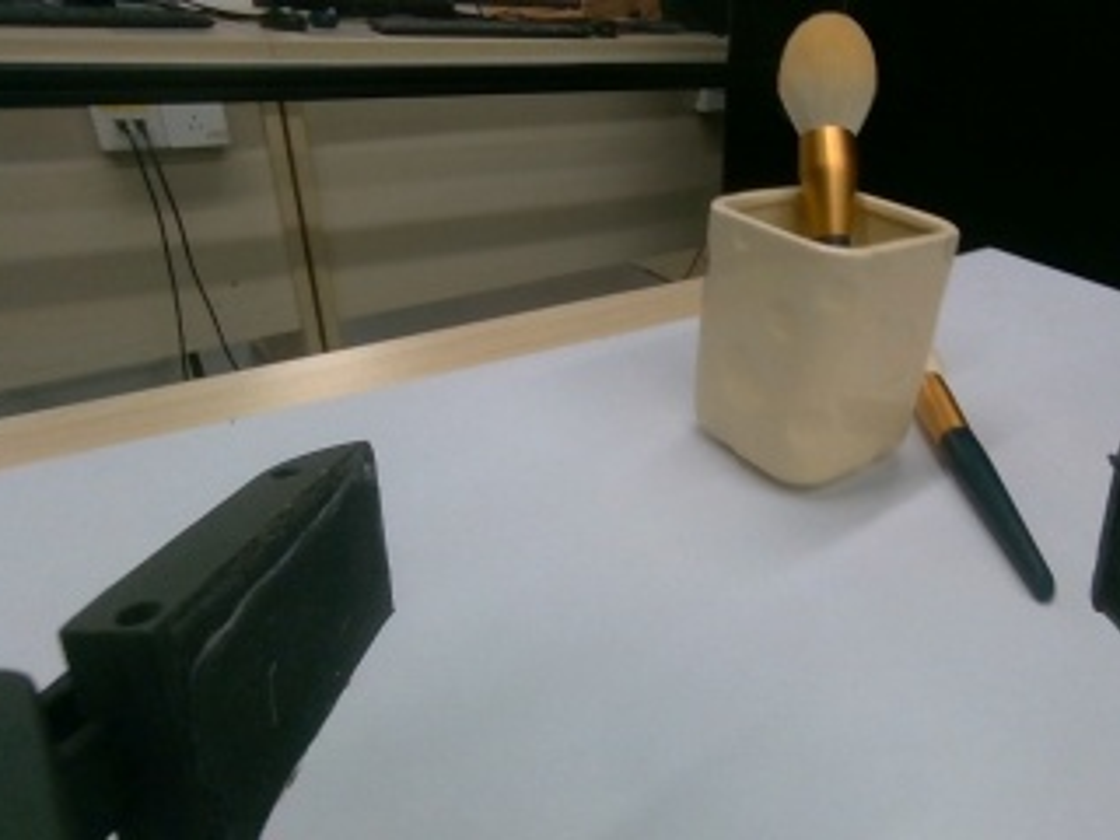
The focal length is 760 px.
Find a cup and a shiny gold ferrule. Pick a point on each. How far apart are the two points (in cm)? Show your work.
Cup: pixel (817, 309), depth ≈ 28.1 cm
Shiny gold ferrule: pixel (827, 145), depth ≈ 32.7 cm
Difference in the image plane ≈ 7.9 cm
Depth difference = 32.7 − 28.1 = 4.6 cm
Total distance = √(difference in the image plane² + depth difference²) = √(7.9² + 4.6²) = 9.1 cm
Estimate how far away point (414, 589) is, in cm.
26.4
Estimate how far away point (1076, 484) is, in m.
0.345
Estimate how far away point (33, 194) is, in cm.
109.1
